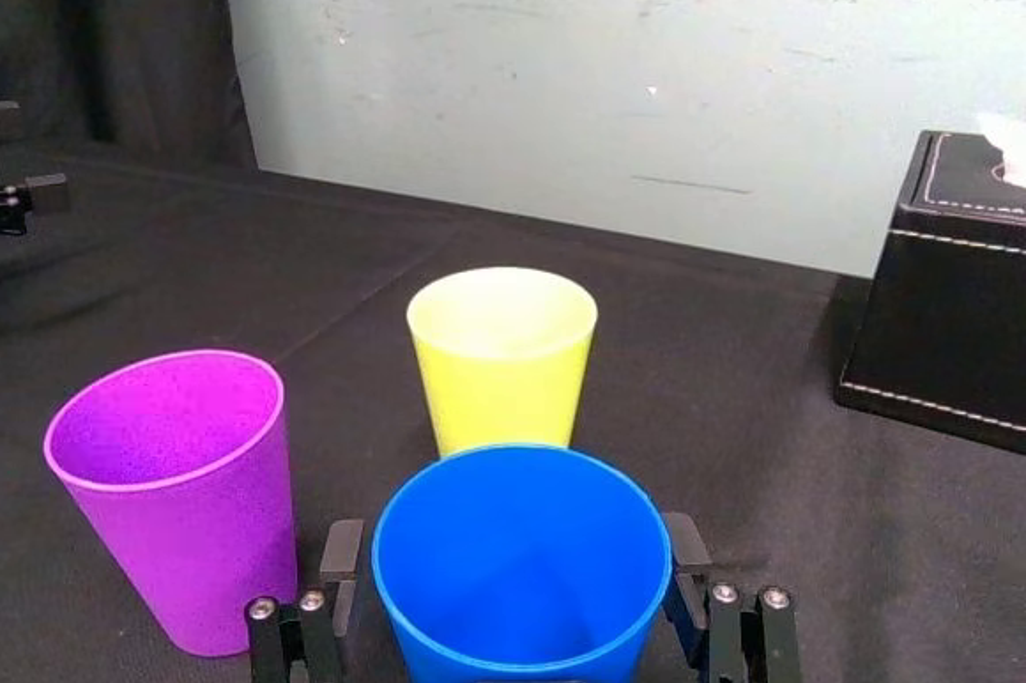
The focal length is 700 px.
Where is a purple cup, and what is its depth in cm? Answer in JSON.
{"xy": [167, 450], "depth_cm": 22.6}
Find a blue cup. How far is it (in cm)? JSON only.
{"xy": [524, 556], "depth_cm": 19.3}
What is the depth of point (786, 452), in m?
0.294
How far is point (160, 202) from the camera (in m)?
0.584
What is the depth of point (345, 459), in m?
0.302
